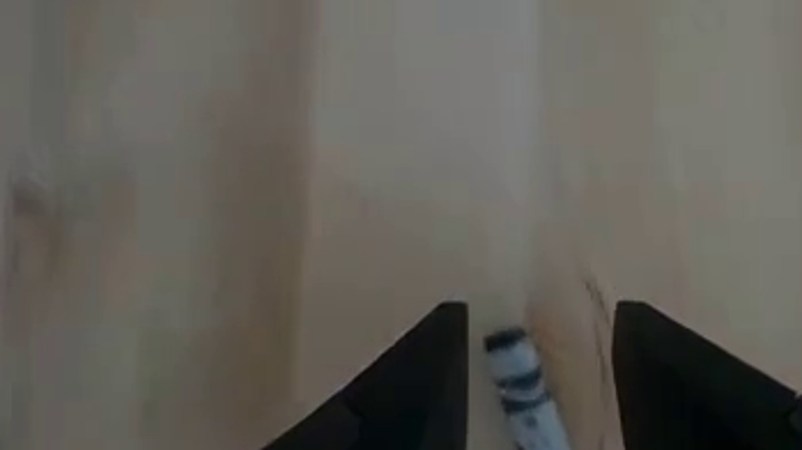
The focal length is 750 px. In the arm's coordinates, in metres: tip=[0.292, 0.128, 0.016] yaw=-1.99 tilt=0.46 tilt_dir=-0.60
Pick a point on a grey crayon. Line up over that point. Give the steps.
Grey crayon: at (527, 446)
Spot straight below the gripper: (519, 310)
Offset right in the picture ≈ 0.001 m
Offset up in the picture ≈ -0.024 m
Picture right, in the arm's axes = (cos(yaw), sin(yaw)) = (cos(-1.99), sin(-1.99)) = (-0.407, -0.913)
Picture up, in the arm's axes = (-sin(yaw), cos(yaw)) = (0.913, -0.407)
Move = offset right × picture right + offset up × picture up = 0.001 × (-0.407, -0.913) + (-0.024) × (0.913, -0.407) = (-0.022, 0.009) m
Target = tip + move = (0.292, 0.128) + (-0.022, 0.009) = (0.270, 0.137) m
Length of the move = √((-0.022)² + 0.009²) = 0.024 m
Already lined up (within 0.02 m)? 0.024 ≥ 0.02, so no
